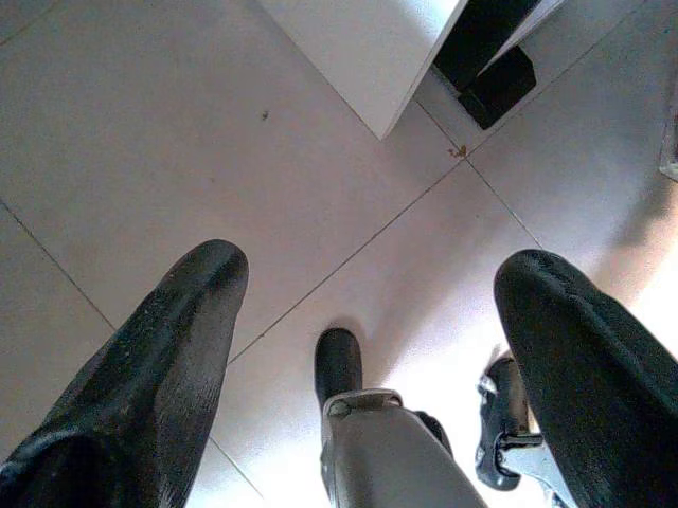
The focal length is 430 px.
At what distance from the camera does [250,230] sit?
2.058 ft

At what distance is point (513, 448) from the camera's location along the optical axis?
56.7 centimetres

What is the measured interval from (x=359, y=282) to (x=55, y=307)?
43.3cm

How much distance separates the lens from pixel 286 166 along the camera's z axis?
0.636 metres

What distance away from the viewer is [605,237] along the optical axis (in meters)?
0.671

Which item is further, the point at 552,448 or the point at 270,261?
the point at 270,261

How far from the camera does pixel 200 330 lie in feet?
0.242

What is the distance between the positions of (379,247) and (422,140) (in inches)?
6.92

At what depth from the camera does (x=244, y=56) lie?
64.1 cm

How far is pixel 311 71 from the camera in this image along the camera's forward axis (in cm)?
64.5

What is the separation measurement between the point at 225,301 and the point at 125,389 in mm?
32

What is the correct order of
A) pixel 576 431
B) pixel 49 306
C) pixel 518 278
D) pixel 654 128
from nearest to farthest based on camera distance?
pixel 576 431 < pixel 518 278 < pixel 49 306 < pixel 654 128

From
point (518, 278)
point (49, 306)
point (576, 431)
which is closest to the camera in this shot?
point (576, 431)

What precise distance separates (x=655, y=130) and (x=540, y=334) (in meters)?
0.785

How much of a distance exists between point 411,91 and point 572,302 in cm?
45.5

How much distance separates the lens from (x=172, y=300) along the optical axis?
74 mm

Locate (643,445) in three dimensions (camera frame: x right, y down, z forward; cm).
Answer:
(4.3, 2.7, 6.1)

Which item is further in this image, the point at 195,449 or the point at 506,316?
the point at 506,316

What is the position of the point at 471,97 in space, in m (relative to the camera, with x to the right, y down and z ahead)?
(0.190, -0.229, 0.632)

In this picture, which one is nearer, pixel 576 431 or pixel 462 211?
pixel 576 431

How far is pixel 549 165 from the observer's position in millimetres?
668

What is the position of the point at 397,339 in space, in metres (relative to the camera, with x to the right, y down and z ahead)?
(0.082, 0.127, 0.637)

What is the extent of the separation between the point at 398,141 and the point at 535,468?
46.9cm
